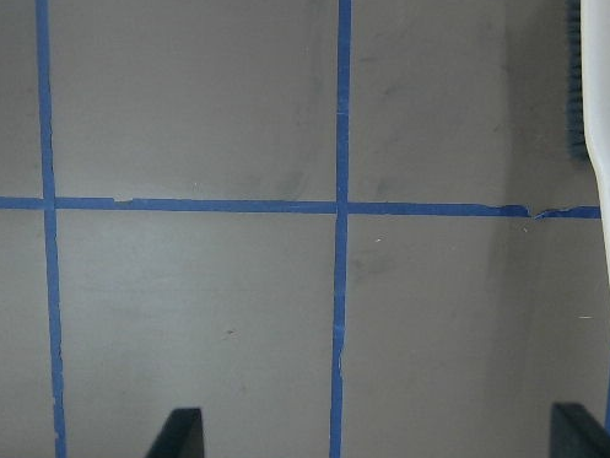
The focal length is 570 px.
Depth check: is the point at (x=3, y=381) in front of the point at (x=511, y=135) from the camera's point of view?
no
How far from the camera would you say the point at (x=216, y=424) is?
51.4 centimeters
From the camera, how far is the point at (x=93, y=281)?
50.0 centimeters
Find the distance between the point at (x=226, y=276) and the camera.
49.0 centimeters
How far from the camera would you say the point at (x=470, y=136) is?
45.4 centimeters
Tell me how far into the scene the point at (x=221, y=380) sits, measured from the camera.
50.7 centimeters
